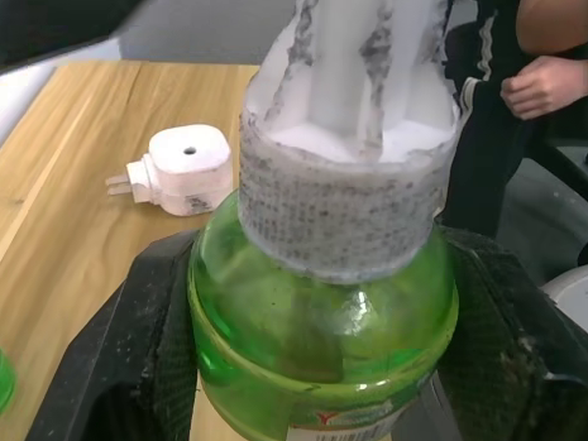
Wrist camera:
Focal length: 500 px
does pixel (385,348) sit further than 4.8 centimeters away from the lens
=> Yep.
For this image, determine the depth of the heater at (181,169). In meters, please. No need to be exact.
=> About 0.33 meters.
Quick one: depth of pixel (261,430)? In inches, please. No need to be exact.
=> About 3 inches.
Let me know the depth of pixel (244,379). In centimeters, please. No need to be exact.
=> About 7 centimeters.
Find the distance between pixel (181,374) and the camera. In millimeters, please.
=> About 69 millimeters.
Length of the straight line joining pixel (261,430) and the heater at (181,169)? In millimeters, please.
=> About 269 millimeters.
